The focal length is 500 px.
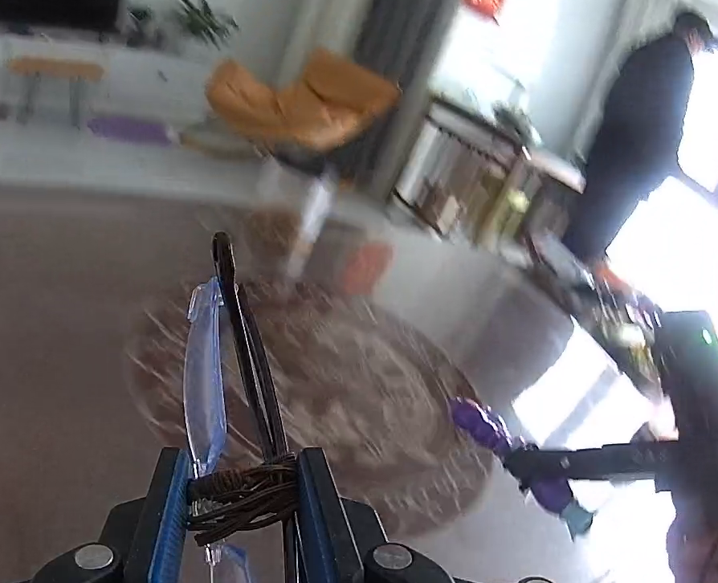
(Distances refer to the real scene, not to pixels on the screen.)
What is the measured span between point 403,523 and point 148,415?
229 mm

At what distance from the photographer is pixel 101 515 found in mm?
272

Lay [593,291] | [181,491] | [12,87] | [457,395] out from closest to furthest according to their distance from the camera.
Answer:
[181,491], [457,395], [593,291], [12,87]

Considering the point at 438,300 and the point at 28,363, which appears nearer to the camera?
the point at 28,363

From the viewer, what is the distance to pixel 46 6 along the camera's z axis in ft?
7.401

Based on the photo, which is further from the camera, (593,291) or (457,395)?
(593,291)

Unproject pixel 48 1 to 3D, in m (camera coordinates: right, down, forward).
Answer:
(-1.750, -1.880, 2.244)

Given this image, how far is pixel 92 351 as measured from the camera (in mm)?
388

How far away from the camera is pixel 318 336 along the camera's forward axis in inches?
21.67

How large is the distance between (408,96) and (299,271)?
2577 mm

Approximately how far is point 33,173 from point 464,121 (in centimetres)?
230.0

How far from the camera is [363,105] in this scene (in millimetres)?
2546

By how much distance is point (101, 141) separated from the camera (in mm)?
2334

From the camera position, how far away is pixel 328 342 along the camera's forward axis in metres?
0.550

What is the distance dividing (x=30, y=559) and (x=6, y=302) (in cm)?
26.5

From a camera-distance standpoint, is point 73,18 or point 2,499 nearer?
point 2,499

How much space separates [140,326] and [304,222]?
0.301 m

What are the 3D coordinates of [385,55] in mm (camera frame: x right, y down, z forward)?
(236, -1500, 2948)

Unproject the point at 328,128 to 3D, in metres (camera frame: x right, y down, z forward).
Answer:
(-0.112, -0.723, 2.128)

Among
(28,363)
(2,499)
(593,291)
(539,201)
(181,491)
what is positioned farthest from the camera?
(539,201)

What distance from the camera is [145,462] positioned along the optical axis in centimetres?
32.3

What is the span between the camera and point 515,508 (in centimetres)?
45.6

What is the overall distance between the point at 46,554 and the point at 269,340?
12.34 inches
